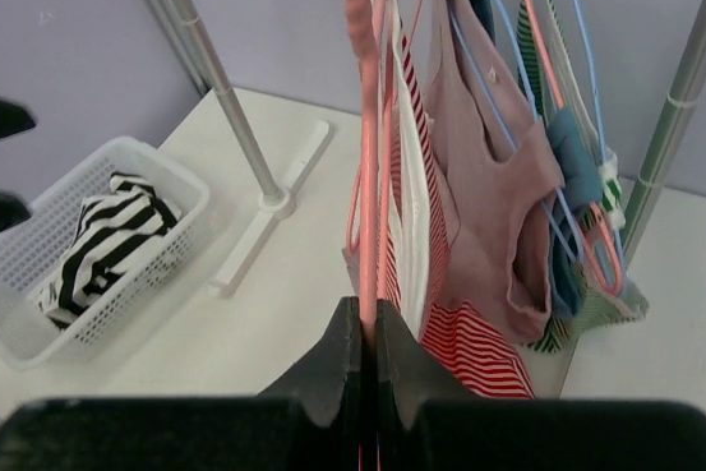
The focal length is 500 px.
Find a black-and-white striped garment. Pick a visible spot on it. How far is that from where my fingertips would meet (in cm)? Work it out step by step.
Where the fingertips would meet: pixel (369, 307), depth ≈ 14.9 cm
Black-and-white striped garment: pixel (124, 222), depth ≈ 76.0 cm
Ahead = object depth - fingertip depth = 76.0 - 14.9 = 61.1 cm
Right of the fingertips ≈ -38.1 cm
Down from the fingertips ≈ -4.8 cm
Total distance = sqrt(ahead^2 + right^2 + down^2) = sqrt(61.1^2 + (-38.1)^2 + (-4.8)^2) = 72.2 cm
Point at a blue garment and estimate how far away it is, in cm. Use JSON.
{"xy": [584, 188], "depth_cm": 33.7}
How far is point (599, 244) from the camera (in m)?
0.352
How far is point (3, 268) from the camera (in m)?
0.773
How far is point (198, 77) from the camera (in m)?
1.038
